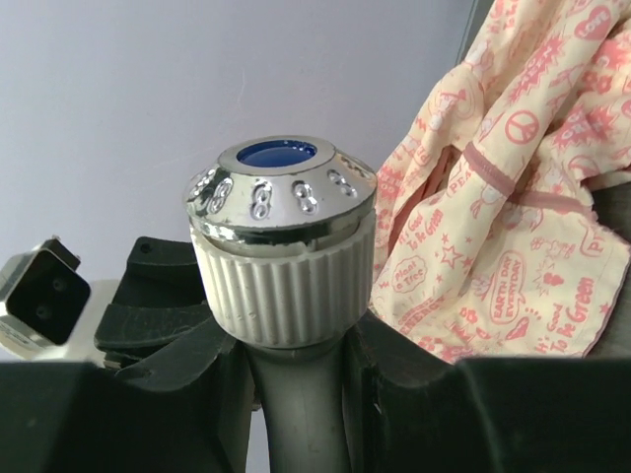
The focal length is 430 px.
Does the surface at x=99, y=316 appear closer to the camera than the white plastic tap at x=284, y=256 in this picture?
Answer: no
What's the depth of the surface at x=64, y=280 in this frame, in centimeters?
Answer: roughly 23.0 centimeters
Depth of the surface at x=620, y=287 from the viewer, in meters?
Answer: roughly 0.337 meters
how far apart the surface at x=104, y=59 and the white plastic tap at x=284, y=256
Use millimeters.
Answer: roughly 639 millimeters
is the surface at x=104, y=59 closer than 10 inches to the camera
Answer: no
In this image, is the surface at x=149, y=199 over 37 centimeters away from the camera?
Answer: yes
